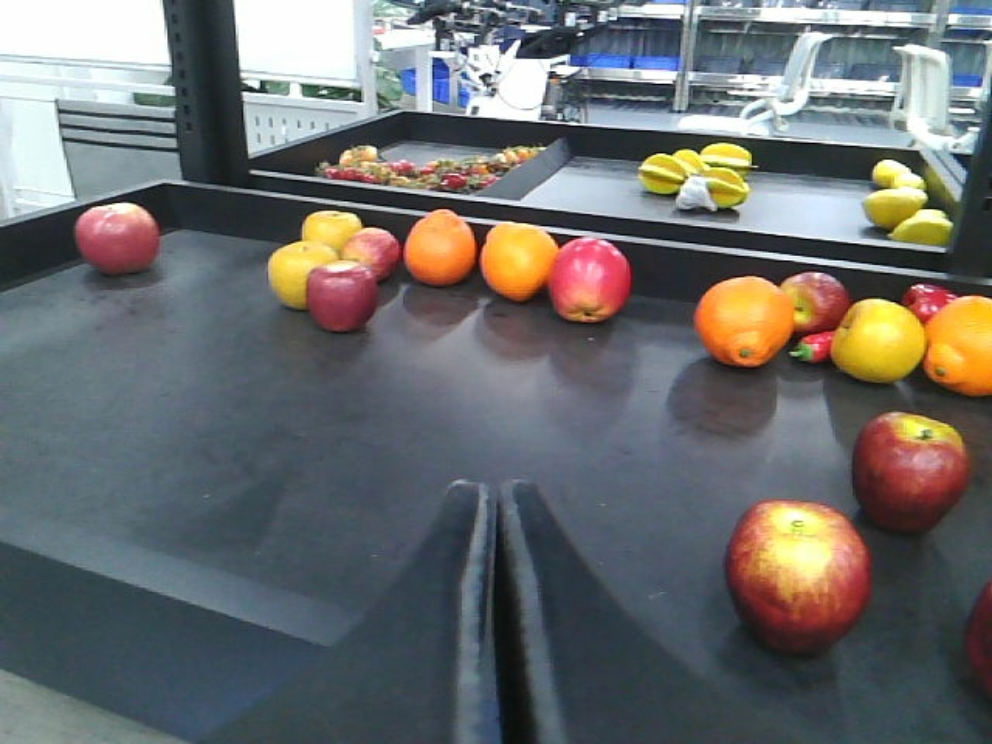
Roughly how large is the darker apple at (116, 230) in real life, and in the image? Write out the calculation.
Real size ≈ 8.9 cm
Endpoints: (113, 203), (122, 274)
Apparent size = √((122 − 113)² + (274 − 203)²) = 72 px
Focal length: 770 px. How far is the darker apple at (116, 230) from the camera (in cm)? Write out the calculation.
Depth = focal length × real size ÷ apparent size = 770 × 8.9 ÷ 72 = 95.2 cm
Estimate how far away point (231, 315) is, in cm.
88.3
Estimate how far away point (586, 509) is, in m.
0.566
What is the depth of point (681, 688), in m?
0.068
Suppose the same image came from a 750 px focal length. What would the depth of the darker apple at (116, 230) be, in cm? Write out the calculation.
Depth = focal length × real size ÷ apparent size = 750 × 8.9 ÷ 72 = 92.7 cm
